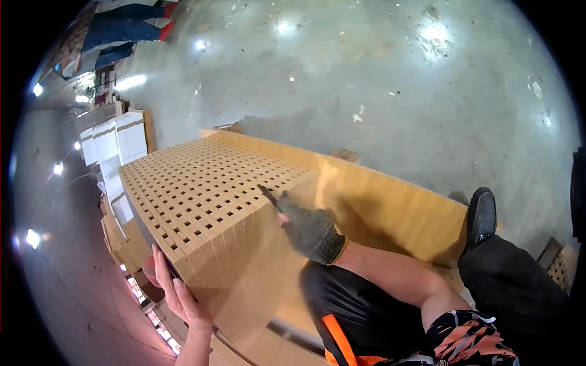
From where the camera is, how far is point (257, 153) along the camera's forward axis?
555 millimetres

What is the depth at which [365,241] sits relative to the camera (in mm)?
518

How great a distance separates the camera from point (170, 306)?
198mm

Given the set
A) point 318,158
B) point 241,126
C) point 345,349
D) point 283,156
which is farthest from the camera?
point 241,126

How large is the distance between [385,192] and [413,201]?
7.3 cm

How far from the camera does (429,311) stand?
0.626 ft

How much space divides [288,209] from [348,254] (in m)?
0.128

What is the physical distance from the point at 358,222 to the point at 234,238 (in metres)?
0.352

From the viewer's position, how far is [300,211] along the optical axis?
308mm

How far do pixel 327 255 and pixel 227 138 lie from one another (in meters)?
0.561

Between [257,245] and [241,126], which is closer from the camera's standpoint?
[257,245]

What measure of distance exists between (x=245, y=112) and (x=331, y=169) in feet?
1.629

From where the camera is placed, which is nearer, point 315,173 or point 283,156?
point 315,173

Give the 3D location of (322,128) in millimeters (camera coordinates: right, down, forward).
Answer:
(71, -218, 587)

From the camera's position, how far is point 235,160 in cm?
48.6

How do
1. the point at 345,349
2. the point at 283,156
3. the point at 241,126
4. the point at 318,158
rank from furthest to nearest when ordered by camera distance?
the point at 241,126 → the point at 283,156 → the point at 318,158 → the point at 345,349

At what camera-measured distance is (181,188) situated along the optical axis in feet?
1.096

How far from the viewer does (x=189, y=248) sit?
0.693ft

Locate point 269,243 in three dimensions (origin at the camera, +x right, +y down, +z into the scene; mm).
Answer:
(-68, 106, 394)

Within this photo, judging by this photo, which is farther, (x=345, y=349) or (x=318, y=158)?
(x=318, y=158)

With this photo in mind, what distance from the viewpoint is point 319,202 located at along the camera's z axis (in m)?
0.545

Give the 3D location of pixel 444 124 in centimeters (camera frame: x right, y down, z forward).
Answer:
(41.7, -20.3, 39.4)

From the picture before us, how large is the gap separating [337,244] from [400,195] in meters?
0.221
